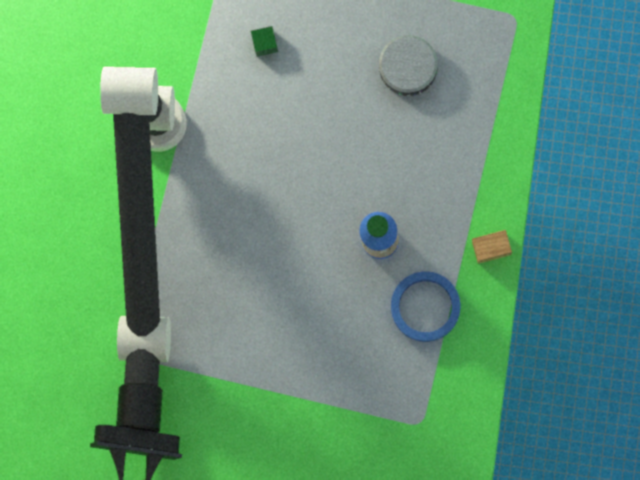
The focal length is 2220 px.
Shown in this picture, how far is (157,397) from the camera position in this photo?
122.83 inches

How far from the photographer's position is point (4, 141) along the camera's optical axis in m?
3.269

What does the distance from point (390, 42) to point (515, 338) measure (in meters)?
0.831

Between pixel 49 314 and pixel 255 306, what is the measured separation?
301 millimetres

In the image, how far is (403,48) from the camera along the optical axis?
3.221m

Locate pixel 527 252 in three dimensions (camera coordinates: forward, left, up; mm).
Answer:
(3895, -364, -22)

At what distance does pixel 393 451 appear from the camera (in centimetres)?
317.8

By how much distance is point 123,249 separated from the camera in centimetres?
306.7

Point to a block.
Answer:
(491, 246)

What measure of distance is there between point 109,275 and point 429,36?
0.584m

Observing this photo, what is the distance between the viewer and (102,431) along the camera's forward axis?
3081 millimetres

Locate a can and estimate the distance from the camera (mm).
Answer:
[408, 65], 3217 mm

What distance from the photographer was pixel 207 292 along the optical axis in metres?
3.222

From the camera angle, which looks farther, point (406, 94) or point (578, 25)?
point (578, 25)

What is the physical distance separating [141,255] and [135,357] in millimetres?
161

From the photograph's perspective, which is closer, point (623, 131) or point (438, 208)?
point (438, 208)

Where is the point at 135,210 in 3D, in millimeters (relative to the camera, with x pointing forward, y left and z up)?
(3022, 251, 40)

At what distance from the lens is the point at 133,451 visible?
10.194ft
